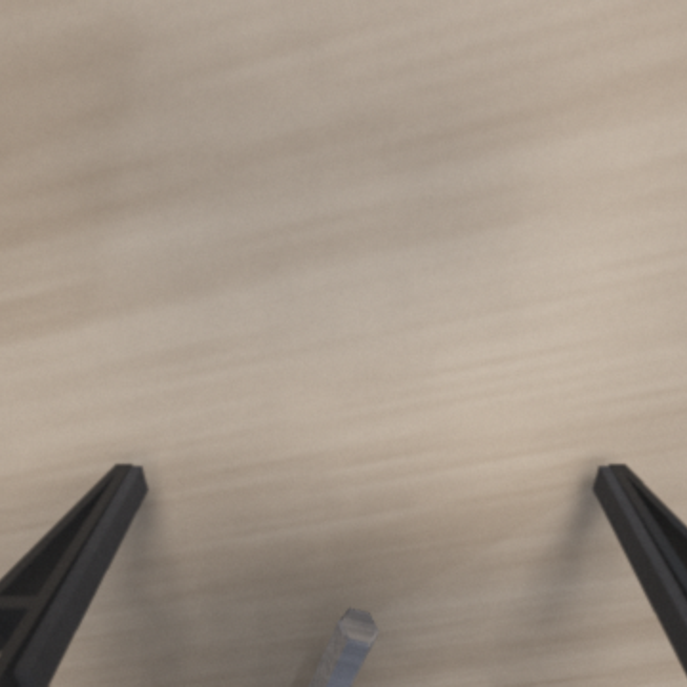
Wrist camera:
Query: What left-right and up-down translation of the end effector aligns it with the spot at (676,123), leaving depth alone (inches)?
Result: right 1.7 in; up 2.3 in
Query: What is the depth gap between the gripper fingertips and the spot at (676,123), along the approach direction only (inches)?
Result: 0.2 in
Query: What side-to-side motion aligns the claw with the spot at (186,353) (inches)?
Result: left 1.2 in
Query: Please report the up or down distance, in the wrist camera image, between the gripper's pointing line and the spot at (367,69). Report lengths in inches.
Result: up 2.6 in
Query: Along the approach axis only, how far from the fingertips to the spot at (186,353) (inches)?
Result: 0.2 in
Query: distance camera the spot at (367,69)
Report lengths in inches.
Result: 2.9 in
